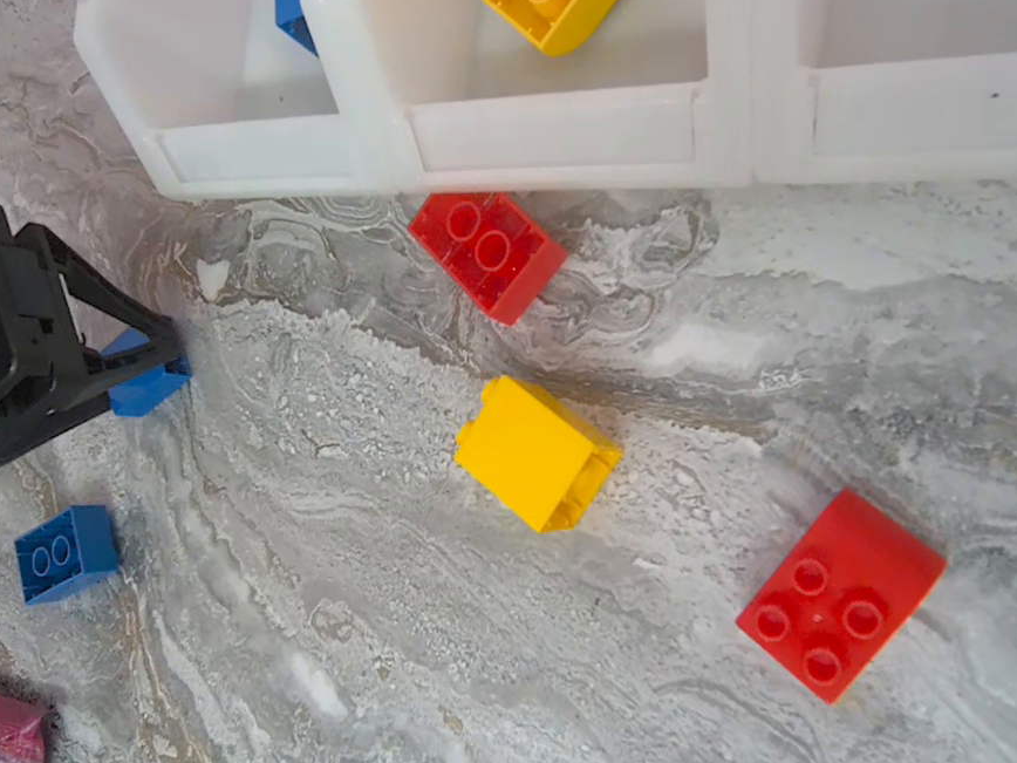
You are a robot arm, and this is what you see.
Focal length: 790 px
Prompt: To get the red lego at (x=858, y=573) over to the yellow brick at (x=530, y=451), would it have to go right or left in the image?
Response: left

Prompt: Which vertical direction in the frame gets the yellow brick at (x=530, y=451) over to the red lego at (x=858, y=573)?
Response: down

